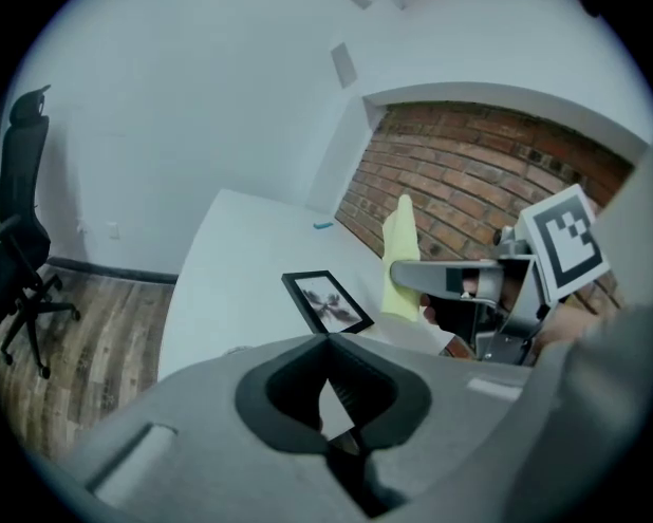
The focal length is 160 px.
Q1. Where along the depth axis is the surface at [465, 228], counting from the camera? Roughly is fine. Say it as you would aloud.
A1. Thirty-eight centimetres.

Q2. Report the depth value at the surface at [399, 285]. Roughly is fine. Say it as you would aloud.
A2. Sixteen centimetres.

Q3. Checking: how far is the surface at [411, 129] from my camera right now? Roughly is fine. Say it as you would aloud.
A3. Fifty-three centimetres.

Q4. Compute the depth of the surface at [300, 294] in camera coordinates. Roughly is fine. Say it as you would aloud.
A4. Twenty-five centimetres.

